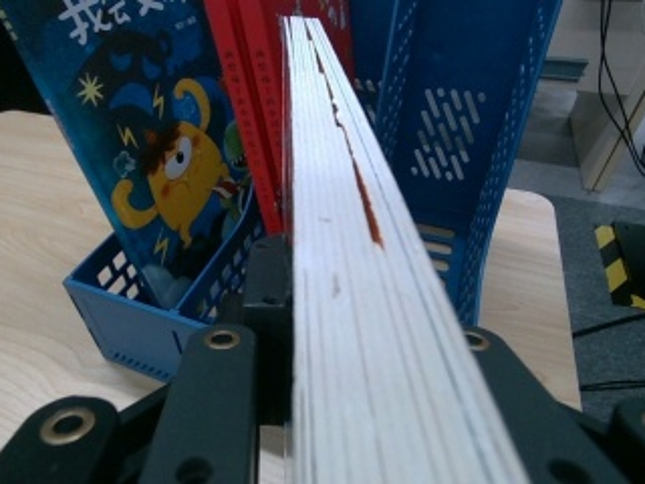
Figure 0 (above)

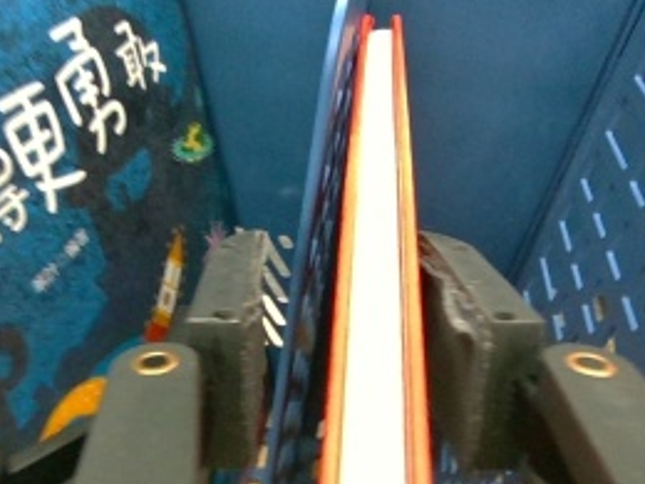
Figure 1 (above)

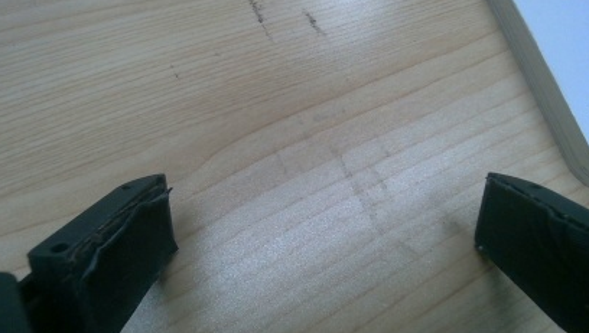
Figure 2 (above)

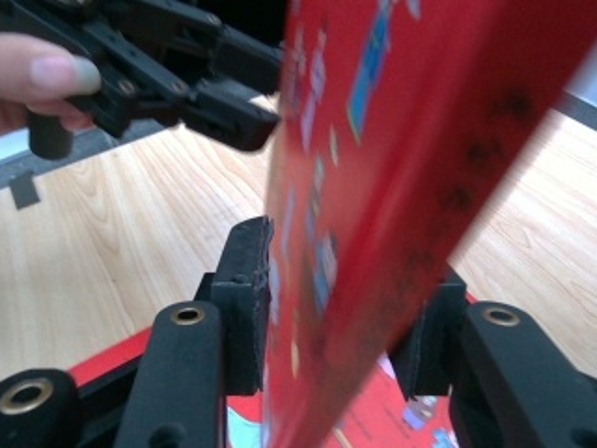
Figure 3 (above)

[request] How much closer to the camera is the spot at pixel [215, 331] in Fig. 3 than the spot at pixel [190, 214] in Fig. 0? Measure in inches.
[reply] 10.4 inches.
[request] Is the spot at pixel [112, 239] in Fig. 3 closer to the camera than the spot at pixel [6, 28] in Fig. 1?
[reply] No.
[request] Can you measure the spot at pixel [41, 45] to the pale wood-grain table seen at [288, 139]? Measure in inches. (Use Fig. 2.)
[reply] ~4.7 inches.
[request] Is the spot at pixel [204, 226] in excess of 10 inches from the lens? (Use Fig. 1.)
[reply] No.
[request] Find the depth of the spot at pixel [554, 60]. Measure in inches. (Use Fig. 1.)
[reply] ~7.1 inches.
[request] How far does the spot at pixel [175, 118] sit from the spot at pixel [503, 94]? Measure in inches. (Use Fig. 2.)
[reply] ~5.1 inches.
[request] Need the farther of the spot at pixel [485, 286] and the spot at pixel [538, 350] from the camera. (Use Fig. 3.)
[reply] The spot at pixel [485, 286].
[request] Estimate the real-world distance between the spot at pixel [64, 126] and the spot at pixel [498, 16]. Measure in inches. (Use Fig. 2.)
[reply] ~7.4 inches.
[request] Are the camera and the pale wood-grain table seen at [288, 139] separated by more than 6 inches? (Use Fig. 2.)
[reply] No.
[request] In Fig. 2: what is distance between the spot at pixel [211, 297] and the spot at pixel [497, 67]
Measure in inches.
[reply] ~5.6 inches.
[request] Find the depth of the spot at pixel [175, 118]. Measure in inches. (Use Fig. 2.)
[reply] ~4.7 inches.
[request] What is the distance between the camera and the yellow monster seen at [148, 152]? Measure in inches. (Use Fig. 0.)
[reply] ~11.0 inches.
